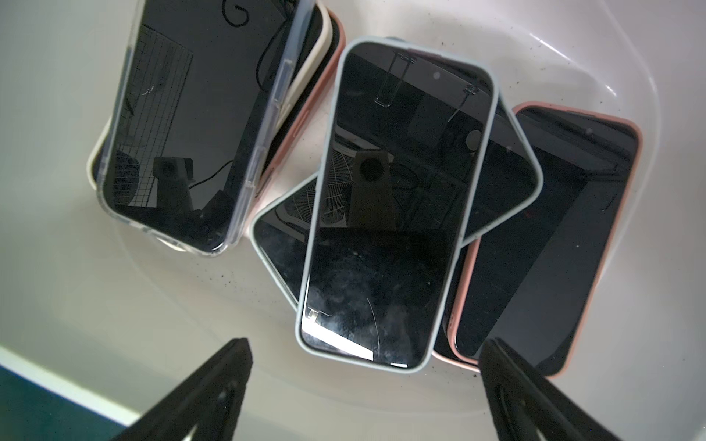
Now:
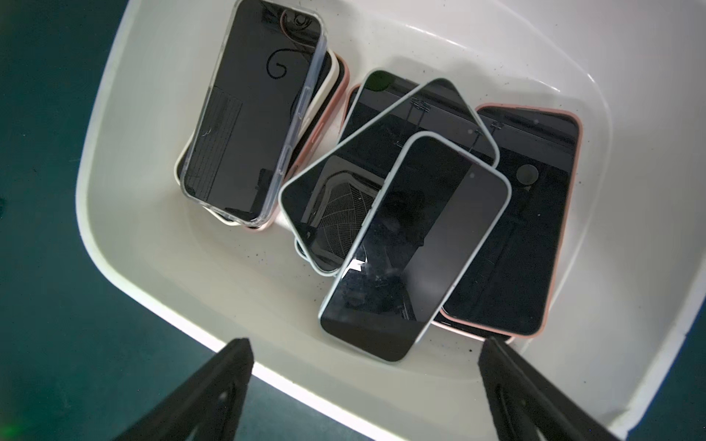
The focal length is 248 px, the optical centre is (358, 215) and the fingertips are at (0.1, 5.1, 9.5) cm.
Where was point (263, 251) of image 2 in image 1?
[230, 271]
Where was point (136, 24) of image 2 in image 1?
out of view
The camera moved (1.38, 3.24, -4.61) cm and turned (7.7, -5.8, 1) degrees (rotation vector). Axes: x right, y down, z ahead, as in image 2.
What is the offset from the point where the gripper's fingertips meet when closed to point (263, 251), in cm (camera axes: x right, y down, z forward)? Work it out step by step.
In image 1: (230, 271)
Lens distortion: small
Corrected for the turn = (230, 271) rotated by (-7.7, 5.8, -1) degrees = (257, 306)
Parallax in y = 306 - 251 = 55 px
Pixels from centre = 306 - 215 = 91 px
Depth = (focal length × move down - pixels from centre × move ahead) / parallax = (248 × 3.24 - 91 × (-4.61)) / 55 = (803.52 - (-419.51)) / 55 = 1223.03 / 55 = 22.2 cm
Right of the camera ≈ -8.5 cm
Down from the camera ≈ 3.0 cm
Offset = (right, down, depth) - fingertips = (-8.5, 3.0, 22.2) - (0.1, 5.1, 9.5) = (-8.6, -2.1, 12.7) cm
Is that point where the fingertips would close? no
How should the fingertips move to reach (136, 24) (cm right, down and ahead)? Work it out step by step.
In image 1: out of view, so can't triangulate
Depth by eye ≈ 15.3 cm
Right of the camera ≈ -13.8 cm
Down from the camera ≈ -11.0 cm
Offset = (right, down, depth) - fingertips = (-13.8, -11.0, 15.3) - (0.1, 5.1, 9.5) = (-13.9, -16.1, 5.8) cm
Is that point where the fingertips would close? no
